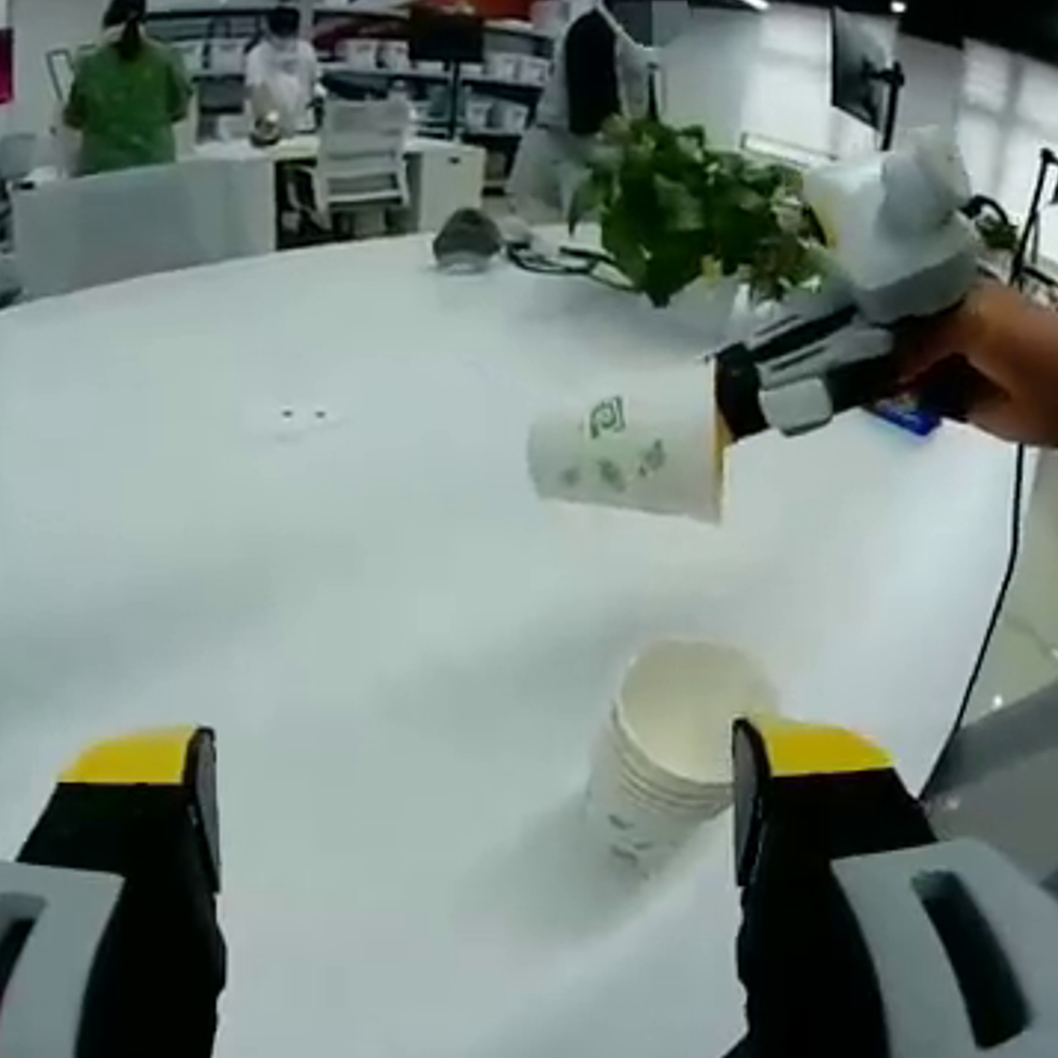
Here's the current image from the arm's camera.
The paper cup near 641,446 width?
5.4cm
